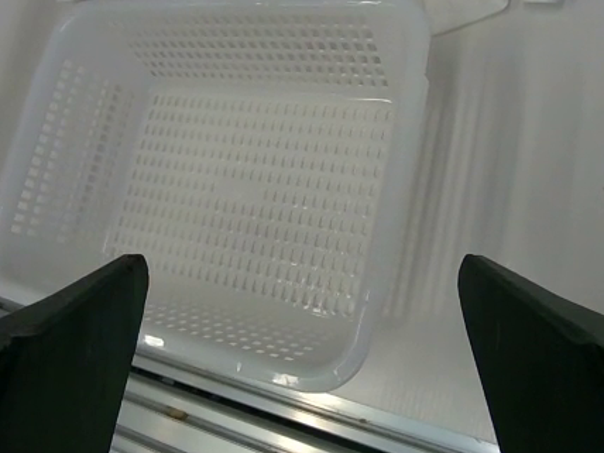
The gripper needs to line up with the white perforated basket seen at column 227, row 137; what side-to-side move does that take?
7.1 centimetres to the left.
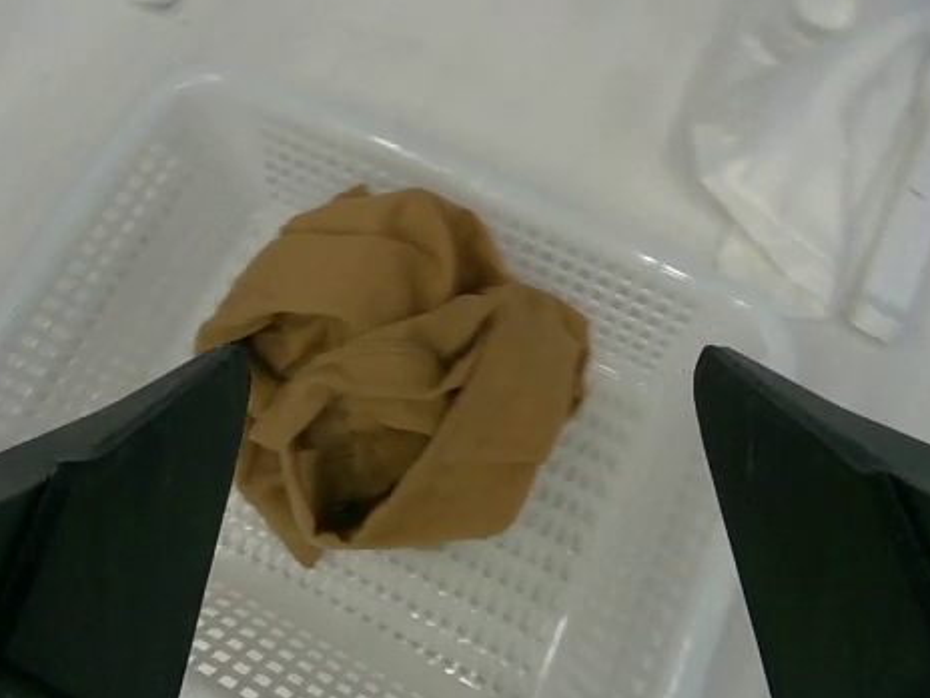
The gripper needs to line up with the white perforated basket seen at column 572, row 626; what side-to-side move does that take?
5.0 centimetres to the right.
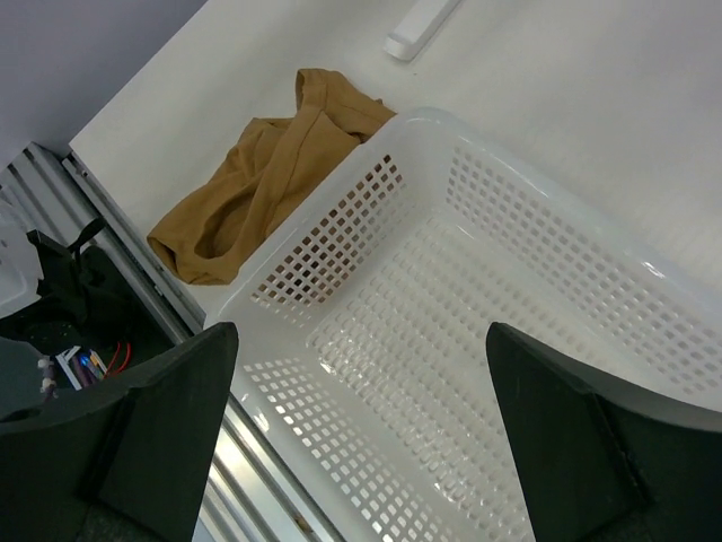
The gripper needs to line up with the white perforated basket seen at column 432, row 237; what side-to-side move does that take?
6.6 centimetres to the right.
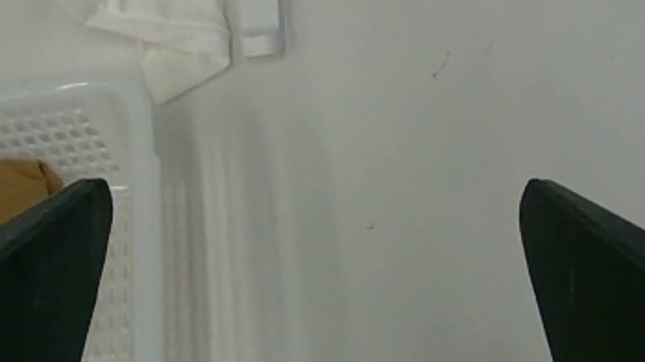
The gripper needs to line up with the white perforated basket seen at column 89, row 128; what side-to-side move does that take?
14.6 centimetres to the left.
